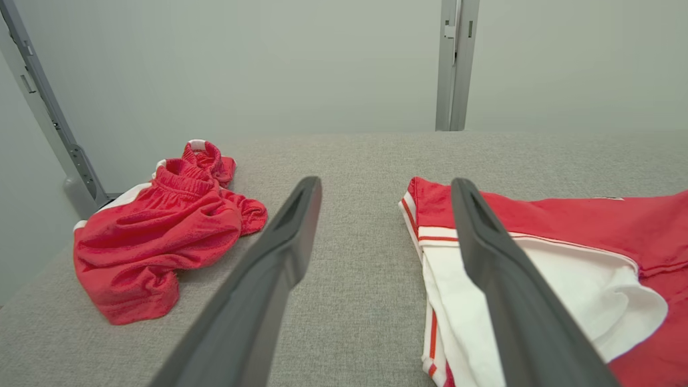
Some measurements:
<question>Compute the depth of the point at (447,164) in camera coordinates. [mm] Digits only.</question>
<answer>400</answer>
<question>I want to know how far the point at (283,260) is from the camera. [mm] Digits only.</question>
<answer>78</answer>
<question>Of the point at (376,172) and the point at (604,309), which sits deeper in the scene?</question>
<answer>point at (376,172)</answer>
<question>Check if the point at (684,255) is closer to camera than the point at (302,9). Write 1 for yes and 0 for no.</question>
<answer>1</answer>
